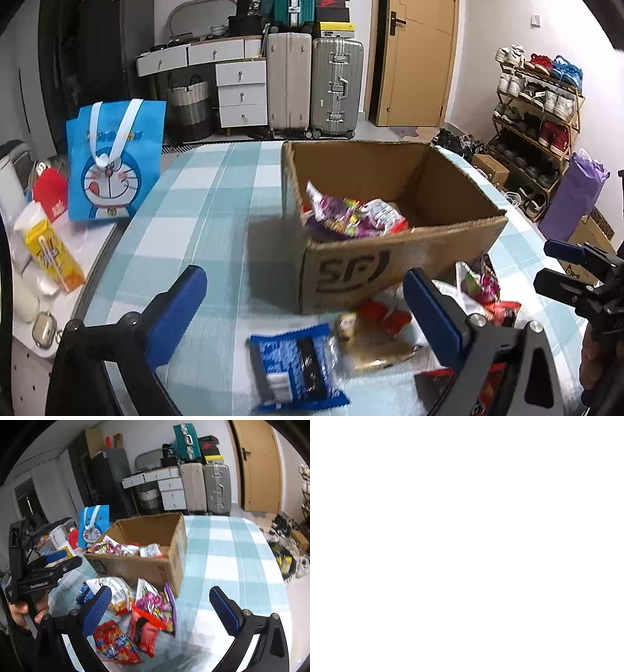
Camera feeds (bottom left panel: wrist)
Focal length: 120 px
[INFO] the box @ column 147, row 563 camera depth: 180 millimetres.
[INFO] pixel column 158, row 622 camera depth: 152 millimetres.
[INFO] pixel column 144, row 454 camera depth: 1795 millimetres.
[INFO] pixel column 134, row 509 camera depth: 2362 millimetres.
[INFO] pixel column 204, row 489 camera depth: 1456 millimetres.
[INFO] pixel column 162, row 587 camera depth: 210 millimetres.
